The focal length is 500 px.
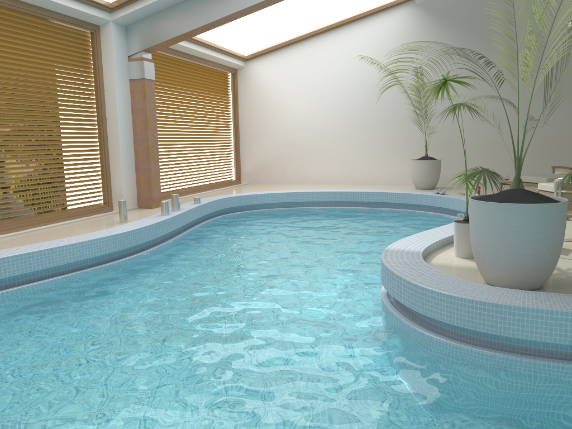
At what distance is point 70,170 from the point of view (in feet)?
25.6

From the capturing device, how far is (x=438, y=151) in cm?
1164

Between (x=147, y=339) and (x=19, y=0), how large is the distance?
5372 millimetres

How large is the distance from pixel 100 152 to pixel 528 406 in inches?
289

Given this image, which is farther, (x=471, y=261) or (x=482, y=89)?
(x=482, y=89)

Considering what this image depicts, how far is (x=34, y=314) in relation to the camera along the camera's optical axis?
4049 mm

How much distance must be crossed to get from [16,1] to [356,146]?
311 inches

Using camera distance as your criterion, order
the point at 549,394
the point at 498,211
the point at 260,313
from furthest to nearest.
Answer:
the point at 260,313, the point at 498,211, the point at 549,394

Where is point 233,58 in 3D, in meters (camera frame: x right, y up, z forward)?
(-1.29, 3.84, 12.21)

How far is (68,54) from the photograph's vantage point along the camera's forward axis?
25.0 feet

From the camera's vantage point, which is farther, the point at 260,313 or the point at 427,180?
the point at 427,180

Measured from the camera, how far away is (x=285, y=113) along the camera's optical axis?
12.7 metres

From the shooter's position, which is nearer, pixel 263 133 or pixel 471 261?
pixel 471 261

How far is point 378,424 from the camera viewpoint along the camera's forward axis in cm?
237

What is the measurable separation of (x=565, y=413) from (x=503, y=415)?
309mm

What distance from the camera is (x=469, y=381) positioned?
278 cm

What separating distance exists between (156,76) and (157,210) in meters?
3.09

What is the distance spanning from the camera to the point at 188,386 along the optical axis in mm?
2794

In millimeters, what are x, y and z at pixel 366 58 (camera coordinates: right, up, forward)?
(1933, 3738, 11862)

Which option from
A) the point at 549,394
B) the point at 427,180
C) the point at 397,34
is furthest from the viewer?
the point at 397,34

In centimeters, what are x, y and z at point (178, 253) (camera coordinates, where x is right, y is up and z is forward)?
(-135, -49, 622)

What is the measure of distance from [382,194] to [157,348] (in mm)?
7146

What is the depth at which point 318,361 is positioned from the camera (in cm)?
308
